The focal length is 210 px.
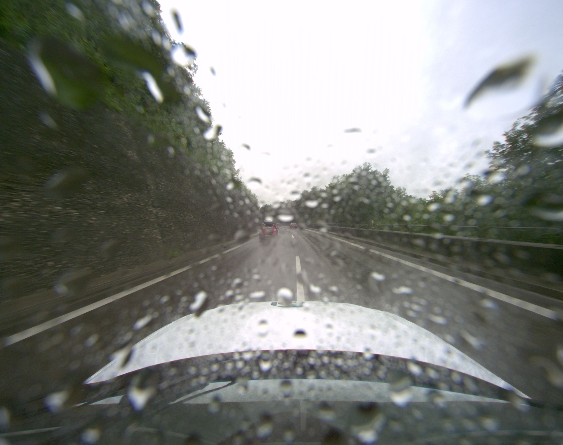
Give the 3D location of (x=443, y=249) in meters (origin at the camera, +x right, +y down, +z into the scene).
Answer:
(6.00, 1.06, 8.00)

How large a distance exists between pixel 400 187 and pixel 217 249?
29741 mm

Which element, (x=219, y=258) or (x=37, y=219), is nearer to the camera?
(x=37, y=219)

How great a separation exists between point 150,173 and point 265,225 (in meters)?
10.7

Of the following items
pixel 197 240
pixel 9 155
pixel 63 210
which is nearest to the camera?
pixel 9 155

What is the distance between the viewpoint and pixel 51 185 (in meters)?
5.35

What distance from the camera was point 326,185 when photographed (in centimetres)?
5084

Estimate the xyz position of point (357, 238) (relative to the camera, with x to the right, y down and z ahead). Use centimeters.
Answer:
(555, 133, 1627)

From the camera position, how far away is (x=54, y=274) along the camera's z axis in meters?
4.79

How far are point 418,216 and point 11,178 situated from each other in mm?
25681

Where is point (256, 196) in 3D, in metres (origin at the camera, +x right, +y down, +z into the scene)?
(-7.71, -6.49, 56.58)

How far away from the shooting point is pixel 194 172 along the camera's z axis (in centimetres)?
1489

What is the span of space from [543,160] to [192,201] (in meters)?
17.7

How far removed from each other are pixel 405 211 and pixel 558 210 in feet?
49.6

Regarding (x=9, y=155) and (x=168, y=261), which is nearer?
(x=9, y=155)

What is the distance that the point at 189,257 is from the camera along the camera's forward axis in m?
9.32

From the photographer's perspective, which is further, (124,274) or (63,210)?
(124,274)

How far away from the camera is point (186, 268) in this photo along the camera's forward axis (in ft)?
24.5

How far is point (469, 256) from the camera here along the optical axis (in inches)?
268

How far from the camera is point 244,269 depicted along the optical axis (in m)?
6.78

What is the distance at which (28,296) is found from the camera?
426cm

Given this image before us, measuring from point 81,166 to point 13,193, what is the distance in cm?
203

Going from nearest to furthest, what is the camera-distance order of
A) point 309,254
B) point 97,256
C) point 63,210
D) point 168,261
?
point 63,210, point 97,256, point 168,261, point 309,254
